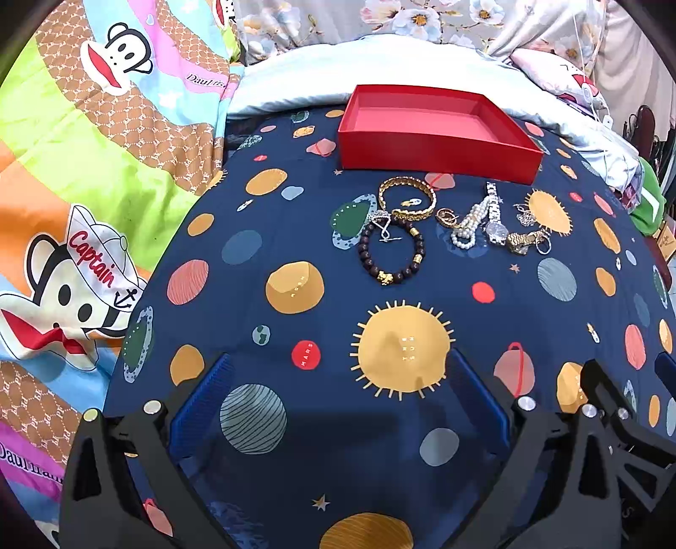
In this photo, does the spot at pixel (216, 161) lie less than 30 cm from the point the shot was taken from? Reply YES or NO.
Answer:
NO.
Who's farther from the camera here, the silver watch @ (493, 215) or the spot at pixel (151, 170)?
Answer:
The spot at pixel (151, 170).
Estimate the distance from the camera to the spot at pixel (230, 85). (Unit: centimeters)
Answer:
49.3 cm.
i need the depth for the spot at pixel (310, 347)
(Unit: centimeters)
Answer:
16.9 cm.
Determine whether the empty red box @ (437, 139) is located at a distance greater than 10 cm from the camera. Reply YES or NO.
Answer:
YES.
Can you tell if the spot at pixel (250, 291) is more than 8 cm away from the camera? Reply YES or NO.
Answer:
YES.
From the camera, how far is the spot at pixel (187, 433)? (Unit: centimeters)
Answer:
6.4 cm.
